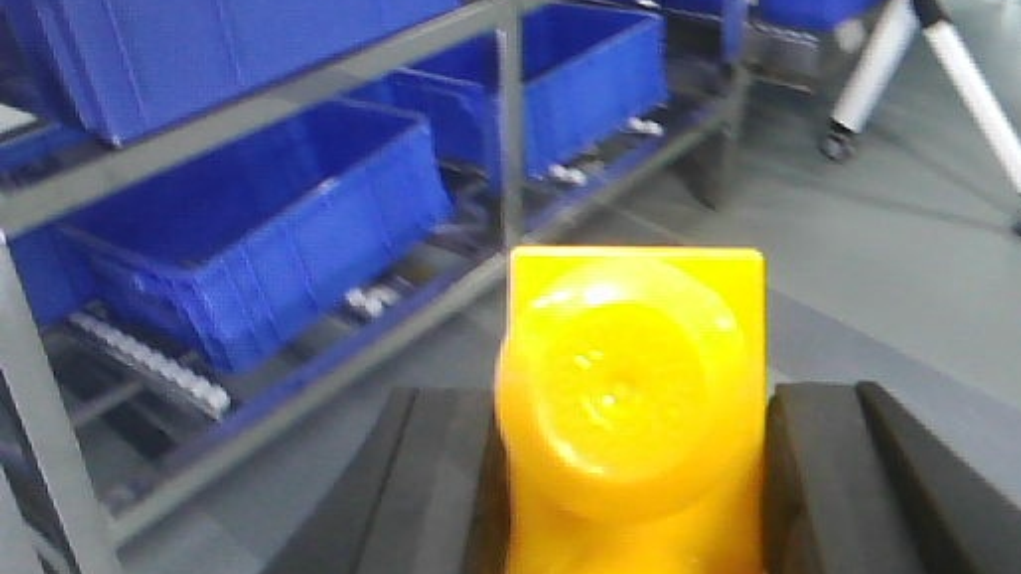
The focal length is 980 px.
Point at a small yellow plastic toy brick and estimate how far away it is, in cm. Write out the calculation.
Location: (632, 348)
Edges: (510, 476), (759, 477)
Size in the image = sqrt((759 - 510)^2 + (477 - 476)^2) = 249 px
Real size ≈ 2.5 cm
Depth = focal length * real size / size in the image = 980 * 2.5 / 249 = 9.8 cm
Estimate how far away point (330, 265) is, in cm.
130.6
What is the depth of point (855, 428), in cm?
9.9
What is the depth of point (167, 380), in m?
1.216
